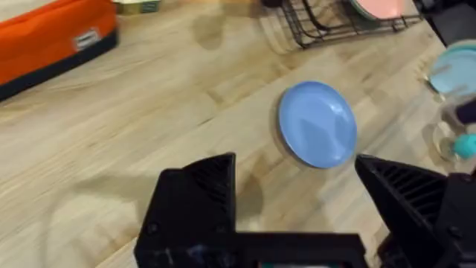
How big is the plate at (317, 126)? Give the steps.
Actual span ≈ 17.6 cm
Edge pixels: (297, 84), (337, 164)
Apparent span = √((337 - 297)² + (164 - 84)²) = 89 px
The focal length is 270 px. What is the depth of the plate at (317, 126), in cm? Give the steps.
Distance = focal length · actual span / apparent span = 270 · 17.6 / 89 = 53.4 cm
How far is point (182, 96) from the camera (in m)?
0.465
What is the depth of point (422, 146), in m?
0.642
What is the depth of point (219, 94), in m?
0.490
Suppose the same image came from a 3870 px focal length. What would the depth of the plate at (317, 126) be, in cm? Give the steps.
Distance = focal length · actual span / apparent span = 3870 · 17.6 / 89 = 765.3 cm
